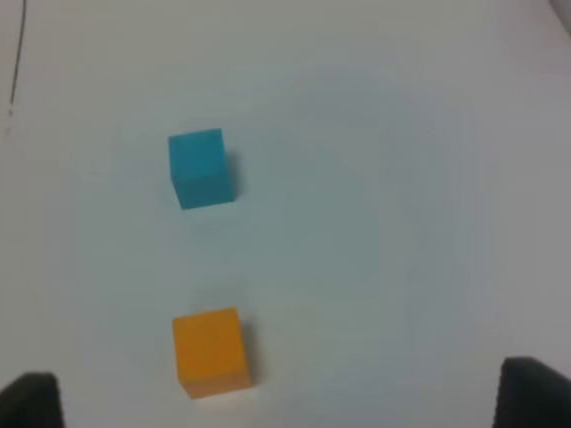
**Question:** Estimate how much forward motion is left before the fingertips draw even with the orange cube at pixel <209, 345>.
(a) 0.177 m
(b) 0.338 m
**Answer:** a

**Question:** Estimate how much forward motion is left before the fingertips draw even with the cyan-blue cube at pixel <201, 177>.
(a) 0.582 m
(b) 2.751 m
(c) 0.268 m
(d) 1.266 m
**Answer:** c

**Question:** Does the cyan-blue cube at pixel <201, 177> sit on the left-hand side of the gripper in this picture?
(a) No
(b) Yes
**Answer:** b

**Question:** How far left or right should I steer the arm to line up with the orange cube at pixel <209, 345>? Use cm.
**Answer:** Left by 2.0 cm

